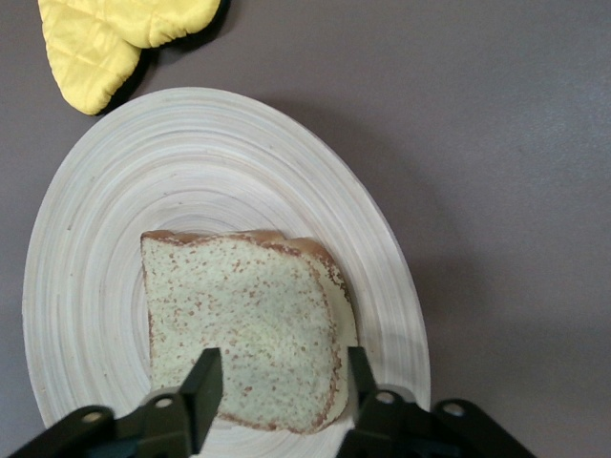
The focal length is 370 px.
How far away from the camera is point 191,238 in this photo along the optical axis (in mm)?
232

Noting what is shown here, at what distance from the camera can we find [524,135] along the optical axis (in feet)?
0.583

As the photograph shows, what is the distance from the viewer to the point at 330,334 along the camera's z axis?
7.08 inches

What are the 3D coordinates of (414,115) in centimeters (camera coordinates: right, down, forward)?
(5.8, -6.2, 19.9)

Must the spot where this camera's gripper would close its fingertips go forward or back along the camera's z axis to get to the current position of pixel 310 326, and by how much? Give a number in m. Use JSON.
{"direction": "forward", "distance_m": 0.021}

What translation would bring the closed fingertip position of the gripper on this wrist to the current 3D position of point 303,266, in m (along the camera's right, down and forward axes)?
(0.008, -0.042, 0.022)

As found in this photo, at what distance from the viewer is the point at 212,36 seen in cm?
25.2

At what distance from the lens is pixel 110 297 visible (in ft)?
0.901

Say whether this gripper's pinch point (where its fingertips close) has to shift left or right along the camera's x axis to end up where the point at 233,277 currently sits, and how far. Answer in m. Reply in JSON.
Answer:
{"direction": "left", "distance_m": 0.031}

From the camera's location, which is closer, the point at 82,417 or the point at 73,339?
the point at 82,417

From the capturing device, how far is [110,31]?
0.889ft

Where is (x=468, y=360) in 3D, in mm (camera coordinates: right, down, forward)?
(84, 68, 193)

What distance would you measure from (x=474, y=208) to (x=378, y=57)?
9.9cm

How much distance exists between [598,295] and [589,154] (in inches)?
2.56

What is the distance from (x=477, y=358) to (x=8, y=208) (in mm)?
432

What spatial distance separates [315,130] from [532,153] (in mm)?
117

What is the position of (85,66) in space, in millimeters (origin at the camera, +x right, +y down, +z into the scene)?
(-171, -126, 281)

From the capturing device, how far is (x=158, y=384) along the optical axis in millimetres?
238

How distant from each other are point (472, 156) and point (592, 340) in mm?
103

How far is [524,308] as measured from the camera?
0.181m

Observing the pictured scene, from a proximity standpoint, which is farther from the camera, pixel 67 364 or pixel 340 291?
pixel 67 364

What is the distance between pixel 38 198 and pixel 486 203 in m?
0.377

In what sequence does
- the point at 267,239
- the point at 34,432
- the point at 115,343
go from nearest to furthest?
the point at 267,239
the point at 115,343
the point at 34,432

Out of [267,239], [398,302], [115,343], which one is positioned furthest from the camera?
[115,343]

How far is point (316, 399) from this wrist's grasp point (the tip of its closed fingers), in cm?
3.6

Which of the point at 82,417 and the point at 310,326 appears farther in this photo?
the point at 310,326

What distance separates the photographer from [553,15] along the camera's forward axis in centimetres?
17.1
